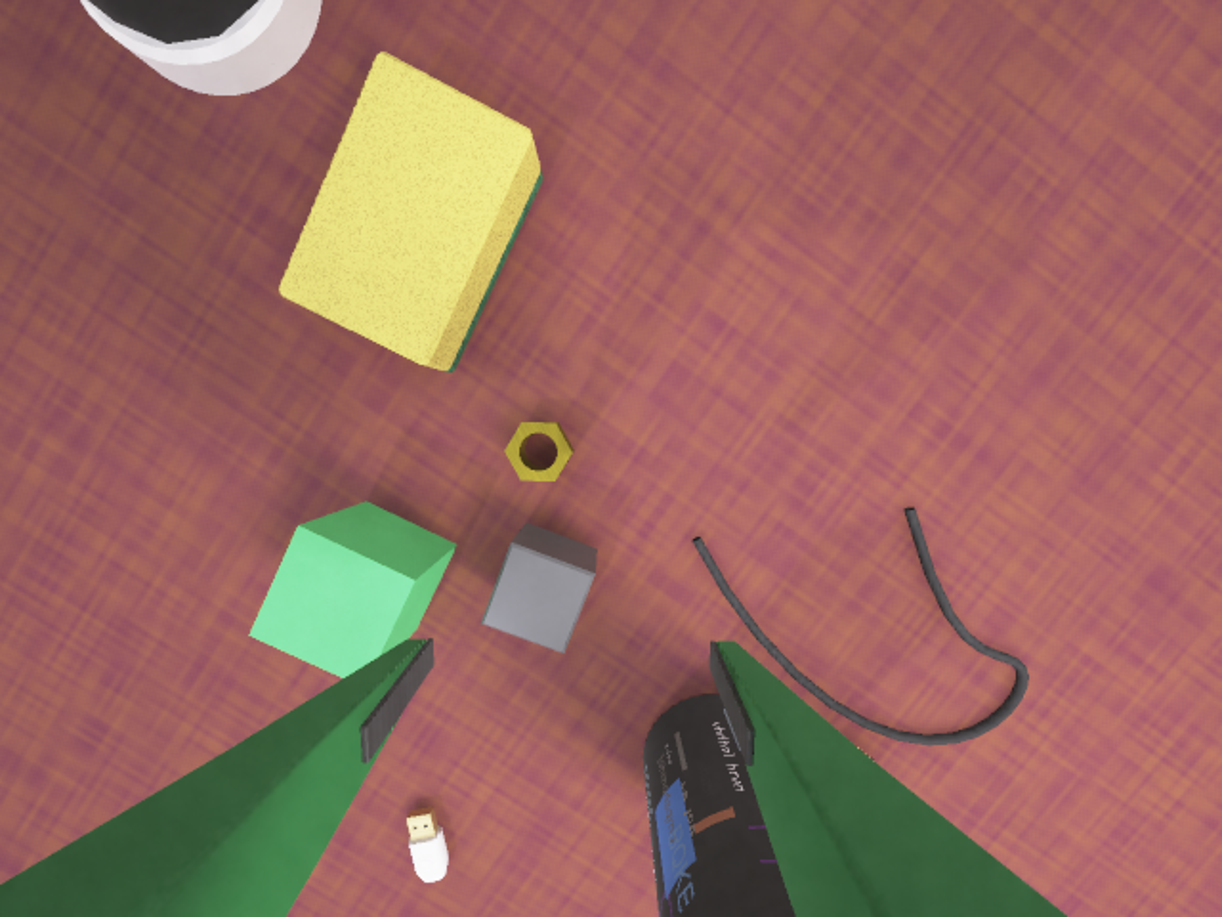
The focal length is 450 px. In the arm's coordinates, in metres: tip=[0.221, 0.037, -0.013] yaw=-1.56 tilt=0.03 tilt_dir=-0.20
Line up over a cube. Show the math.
Cube: pixel (541, 587)
Going straight down, the gripper lands at: (581, 587)
Offset right in the picture ≈ -0.016 m
Offset up in the picture ≈ 0.000 m
Picture right, in the arm's axes = (cos(yaw), sin(yaw)) = (cos(-1.56), sin(-1.56)) = (0.011, -1.000)
Picture up, in the arm's axes = (-sin(yaw), cos(yaw)) = (1.000, 0.011)
Move = offset right · picture right + offset up · picture up = -0.016 · (0.011, -1.000) + 0.000 · (1.000, 0.011) = (0.000, 0.016) m
Goal = tip + move = (0.221, 0.037) + (0.000, 0.016) = (0.221, 0.053) m
Length of the move = √(0.000² + 0.016²) = 0.016 m
Lined up to begin with (within 0.02 m)? 0.016 < 0.02, so yes
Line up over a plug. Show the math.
Plug: pixel (426, 845)
Going straight down, the gripper lands at: (581, 587)
Offset right in the picture ≈ -0.077 m
Offset up in the picture ≈ -0.139 m
Picture right, in the arm's axes = (cos(yaw), sin(yaw)) = (cos(-1.56), sin(-1.56)) = (0.011, -1.000)
Picture up, in the arm's axes = (-sin(yaw), cos(yaw)) = (1.000, 0.011)
Move = offset right · picture right + offset up · picture up = -0.077 · (0.011, -1.000) + (-0.139) · (1.000, 0.011) = (-0.140, 0.075) m
Goal = tip + move = (0.221, 0.037) + (-0.140, 0.075) = (0.081, 0.112) m
Length of the move = √((-0.140)² + 0.075²) = 0.159 m
Lined up to begin with (within 0.02 m)? 0.159 ≥ 0.02, so no
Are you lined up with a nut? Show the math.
Nut: pixel (520, 451)
Going straight down, the gripper lands at: (581, 587)
Offset right in the picture ≈ -0.029 m
Offset up in the picture ≈ 0.051 m
Picture right, in the arm's axes = (cos(yaw), sin(yaw)) = (cos(-1.56), sin(-1.56)) = (0.011, -1.000)
Picture up, in the arm's axes = (-sin(yaw), cos(yaw)) = (1.000, 0.011)
Move = offset right · picture right + offset up · picture up = -0.029 · (0.011, -1.000) + 0.051 · (1.000, 0.011) = (0.051, 0.030) m
Goal = tip + move = (0.221, 0.037) + (0.051, 0.030) = (0.272, 0.067) m
Length of the move = √(0.051² + 0.030²) = 0.059 m
Lined up (within 0.02 m)? 0.059 ≥ 0.02, so no
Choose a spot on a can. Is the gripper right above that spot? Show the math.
Can: pixel (707, 818)
Going straight down, the gripper lands at: (581, 587)
Offset right in the picture ≈ 0.045 m
Offset up in the picture ≈ -0.069 m
Picture right, in the arm's axes = (cos(yaw), sin(yaw)) = (cos(-1.56), sin(-1.56)) = (0.011, -1.000)
Picture up, in the arm's axes = (-sin(yaw), cos(yaw)) = (1.000, 0.011)
Move = offset right · picture right + offset up · picture up = 0.045 · (0.011, -1.000) + (-0.069) · (1.000, 0.011) = (-0.069, -0.046) m
Goal = tip + move = (0.221, 0.037) + (-0.069, -0.046) = (0.152, -0.009) m
Length of the move = √((-0.069)² + (-0.046)²) = 0.083 m
Lined up (within 0.02 m)? 0.083 ≥ 0.02, so no
